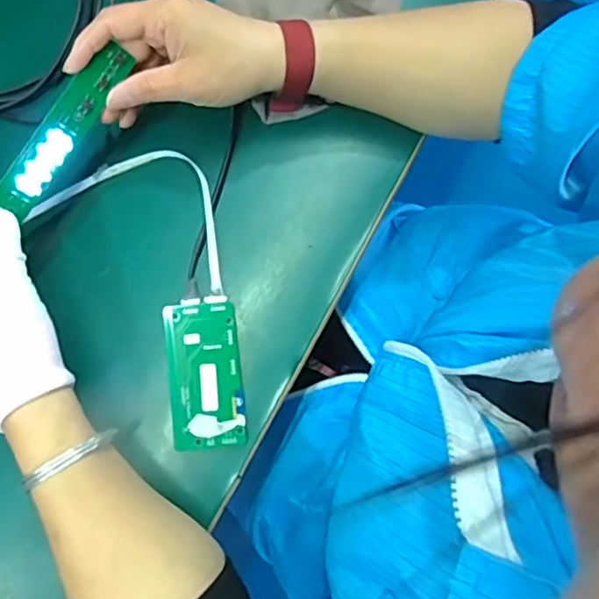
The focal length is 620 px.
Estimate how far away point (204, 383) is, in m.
0.416
